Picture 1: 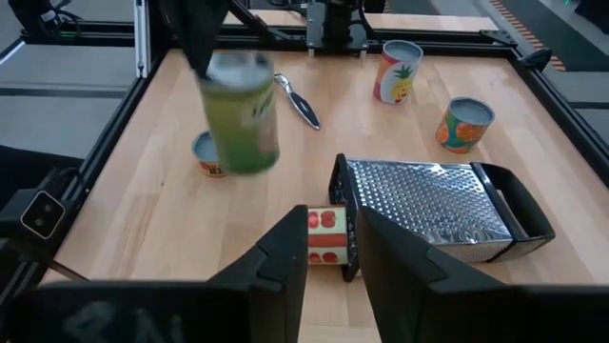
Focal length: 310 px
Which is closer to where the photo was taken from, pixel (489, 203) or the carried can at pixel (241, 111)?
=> The carried can at pixel (241, 111)
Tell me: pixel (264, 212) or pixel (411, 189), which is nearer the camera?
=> Pixel (411, 189)
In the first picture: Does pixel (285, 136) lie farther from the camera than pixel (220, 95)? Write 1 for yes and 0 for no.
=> 1
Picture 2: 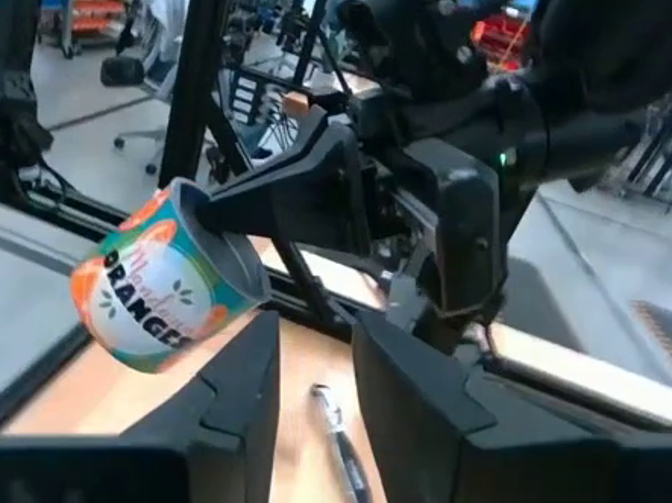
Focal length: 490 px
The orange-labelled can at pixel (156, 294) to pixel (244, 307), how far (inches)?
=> 1.4 inches
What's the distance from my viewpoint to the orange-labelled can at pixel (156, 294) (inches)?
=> 7.1 inches
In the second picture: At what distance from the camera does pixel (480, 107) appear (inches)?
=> 8.9 inches
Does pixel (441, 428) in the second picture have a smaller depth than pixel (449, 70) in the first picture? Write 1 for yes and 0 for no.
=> 1
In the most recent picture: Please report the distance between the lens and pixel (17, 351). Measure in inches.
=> 52.2 inches
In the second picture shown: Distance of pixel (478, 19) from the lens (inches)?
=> 8.0 inches
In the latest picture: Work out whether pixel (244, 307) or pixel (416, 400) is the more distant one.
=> Pixel (244, 307)
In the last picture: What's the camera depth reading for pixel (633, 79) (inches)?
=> 8.6 inches
